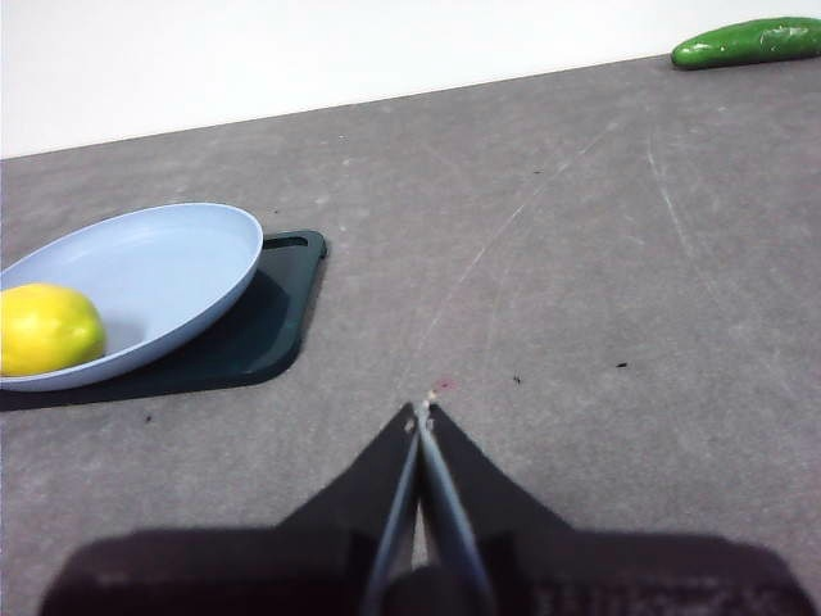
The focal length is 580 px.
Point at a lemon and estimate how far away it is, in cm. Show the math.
Location: (53, 330)
Opposite edges: (52, 284), (52, 370)
Size in pixels = 370 - 284 = 86 px
Actual size ≈ 4.9 cm
Distance = focal length * actual size / size in pixels = 580 * 4.9 / 86 = 33.0 cm
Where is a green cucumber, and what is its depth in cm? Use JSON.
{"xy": [783, 37], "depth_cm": 58.7}
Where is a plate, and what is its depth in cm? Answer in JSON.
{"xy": [160, 270], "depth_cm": 42.2}
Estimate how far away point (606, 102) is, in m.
0.599
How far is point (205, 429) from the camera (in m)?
0.301
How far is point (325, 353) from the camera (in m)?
0.337
